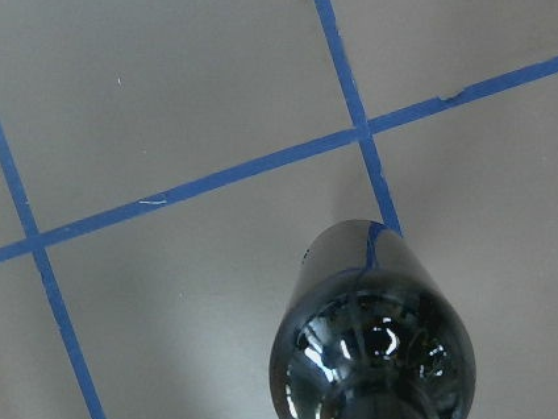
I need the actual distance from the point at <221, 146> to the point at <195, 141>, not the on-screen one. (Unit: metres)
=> About 0.019 m.
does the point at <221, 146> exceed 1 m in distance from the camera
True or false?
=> False.
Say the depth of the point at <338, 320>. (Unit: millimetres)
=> About 196 mm.
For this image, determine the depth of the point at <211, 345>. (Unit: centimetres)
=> About 43.3 cm.
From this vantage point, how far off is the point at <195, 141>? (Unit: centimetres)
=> About 42.9 cm.
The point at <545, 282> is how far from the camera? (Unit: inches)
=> About 15.5 in.
